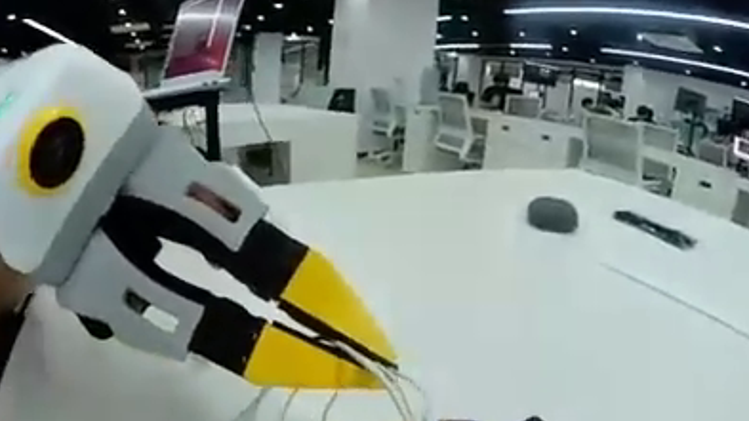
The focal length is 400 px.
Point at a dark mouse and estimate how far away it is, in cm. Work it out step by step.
Position in the image: (549, 214)
Endpoints: (526, 210), (577, 219)
Size in the image = √((577 − 526)² + (219 − 210)²) = 52 px
Real size ≈ 7.3 cm
Distance = focal length × real size ÷ size in the image = 400 × 7.3 ÷ 52 = 56.2 cm
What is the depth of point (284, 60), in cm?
463.8
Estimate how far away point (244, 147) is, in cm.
206.1
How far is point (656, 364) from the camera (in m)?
0.268
